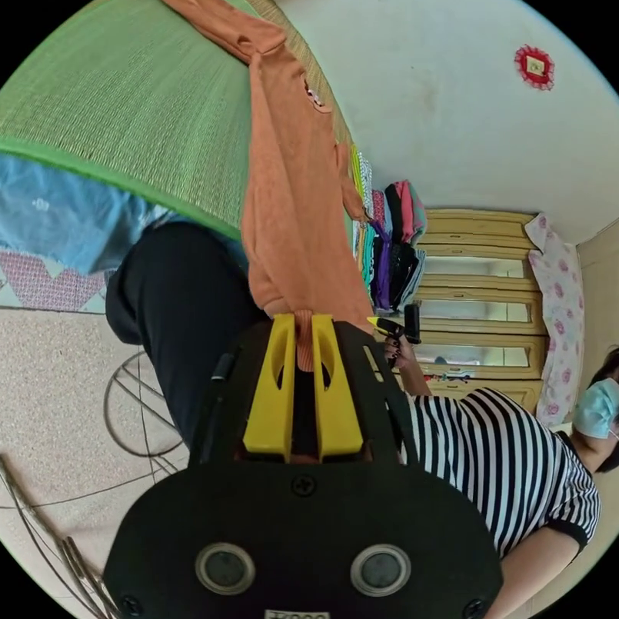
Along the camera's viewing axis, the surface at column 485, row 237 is 1.51 metres out.
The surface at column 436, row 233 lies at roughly 1.70 metres from the camera.
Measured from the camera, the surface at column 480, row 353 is 1.51 metres away.
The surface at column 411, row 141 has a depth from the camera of 1.04 metres.
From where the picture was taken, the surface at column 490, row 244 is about 1.49 metres away.
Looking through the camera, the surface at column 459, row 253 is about 1.60 metres away.
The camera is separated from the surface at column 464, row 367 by 1.55 metres.
